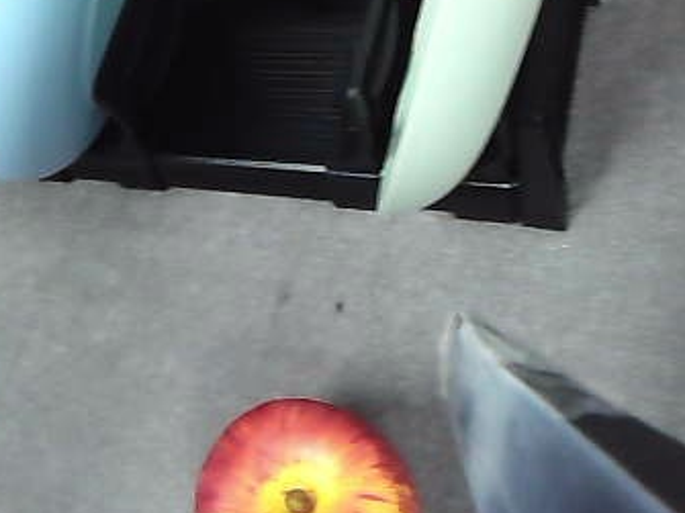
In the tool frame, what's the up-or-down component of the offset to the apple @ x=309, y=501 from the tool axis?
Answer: 4.8 inches down.
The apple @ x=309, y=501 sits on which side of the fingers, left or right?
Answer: Right.
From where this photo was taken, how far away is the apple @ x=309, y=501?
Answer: Around 10.9 inches.
